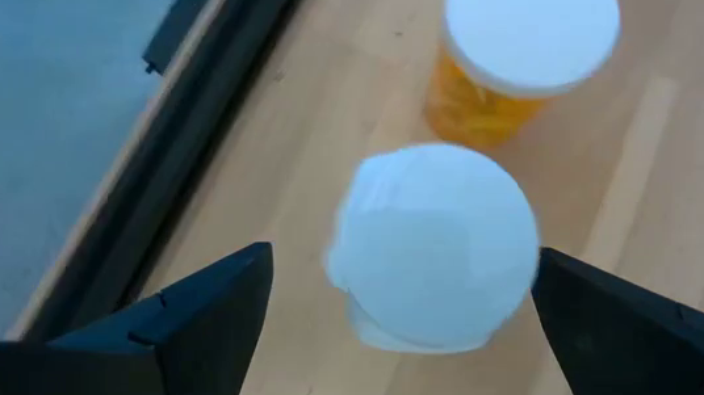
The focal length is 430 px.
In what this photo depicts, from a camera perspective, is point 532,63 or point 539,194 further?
point 539,194

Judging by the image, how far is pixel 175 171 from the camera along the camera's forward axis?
0.528 ft

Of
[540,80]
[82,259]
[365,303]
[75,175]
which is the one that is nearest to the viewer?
[365,303]

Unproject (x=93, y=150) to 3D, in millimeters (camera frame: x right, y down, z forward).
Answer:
(-672, -124, 1117)

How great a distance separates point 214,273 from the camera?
85 mm

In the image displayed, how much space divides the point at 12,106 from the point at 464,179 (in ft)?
4.726

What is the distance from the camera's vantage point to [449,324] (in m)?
0.080

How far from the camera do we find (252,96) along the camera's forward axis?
0.179m

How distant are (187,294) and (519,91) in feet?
0.303

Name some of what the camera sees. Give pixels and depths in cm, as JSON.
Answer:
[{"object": "white bottle", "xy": [432, 247], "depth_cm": 8.3}, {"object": "orange bottle", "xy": [518, 43], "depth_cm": 10.8}]

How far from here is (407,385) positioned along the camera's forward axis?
15.7 centimetres

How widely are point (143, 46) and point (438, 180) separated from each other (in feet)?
4.281

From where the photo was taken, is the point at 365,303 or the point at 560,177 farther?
the point at 560,177

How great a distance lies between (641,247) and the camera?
161mm

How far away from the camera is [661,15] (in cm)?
17.7

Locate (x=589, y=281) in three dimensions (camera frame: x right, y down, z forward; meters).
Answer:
(0.046, 0.016, 0.081)

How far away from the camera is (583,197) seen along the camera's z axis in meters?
0.165

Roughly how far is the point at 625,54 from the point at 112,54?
1306 mm
